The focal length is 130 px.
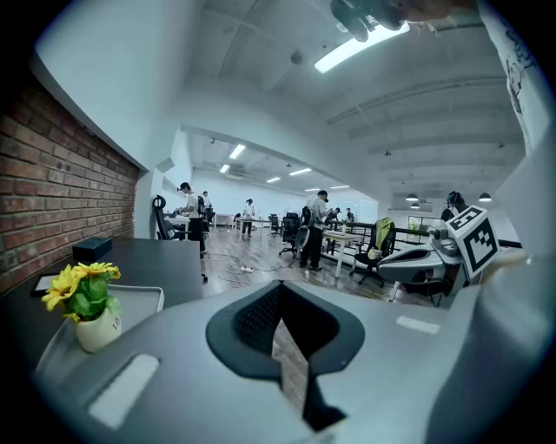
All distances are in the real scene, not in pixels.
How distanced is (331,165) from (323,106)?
4.366 ft

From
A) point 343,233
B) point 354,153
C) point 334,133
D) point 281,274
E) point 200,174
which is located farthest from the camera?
point 200,174

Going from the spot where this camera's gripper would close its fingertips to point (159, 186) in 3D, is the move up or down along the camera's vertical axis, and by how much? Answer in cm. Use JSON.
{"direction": "up", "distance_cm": 48.2}

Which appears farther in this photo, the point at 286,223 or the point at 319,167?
the point at 286,223

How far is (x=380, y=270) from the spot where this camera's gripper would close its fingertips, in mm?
185

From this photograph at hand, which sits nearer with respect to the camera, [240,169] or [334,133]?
[334,133]

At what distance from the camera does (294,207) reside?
4918 millimetres

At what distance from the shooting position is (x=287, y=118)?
2051 mm

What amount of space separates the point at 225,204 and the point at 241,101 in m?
4.019

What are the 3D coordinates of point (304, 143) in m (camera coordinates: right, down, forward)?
(0.490, -1.516, 2.337)

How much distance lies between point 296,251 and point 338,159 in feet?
8.207

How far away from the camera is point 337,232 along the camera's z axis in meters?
2.539

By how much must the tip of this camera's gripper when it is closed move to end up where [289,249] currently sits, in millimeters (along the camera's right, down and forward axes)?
(247, 687, 3118)

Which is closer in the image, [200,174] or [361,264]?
[361,264]

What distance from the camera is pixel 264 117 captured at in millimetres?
1813

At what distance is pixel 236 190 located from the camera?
5092mm

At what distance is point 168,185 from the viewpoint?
193.6 cm

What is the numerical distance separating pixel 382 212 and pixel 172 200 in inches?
267.65

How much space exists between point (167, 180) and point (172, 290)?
7.294 ft

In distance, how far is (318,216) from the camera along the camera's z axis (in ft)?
7.684

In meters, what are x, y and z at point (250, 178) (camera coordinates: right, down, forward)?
(-1.134, -1.645, 4.913)

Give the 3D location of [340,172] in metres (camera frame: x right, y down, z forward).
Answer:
(1.570, -1.231, 3.053)

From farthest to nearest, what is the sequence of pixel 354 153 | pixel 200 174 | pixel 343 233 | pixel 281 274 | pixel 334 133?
pixel 200 174
pixel 354 153
pixel 334 133
pixel 343 233
pixel 281 274

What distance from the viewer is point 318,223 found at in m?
2.360

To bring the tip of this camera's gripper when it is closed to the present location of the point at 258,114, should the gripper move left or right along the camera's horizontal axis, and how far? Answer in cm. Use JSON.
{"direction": "left", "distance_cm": 34.8}

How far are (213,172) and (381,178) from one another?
6.868 m

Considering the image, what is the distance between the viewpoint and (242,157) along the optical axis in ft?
14.298
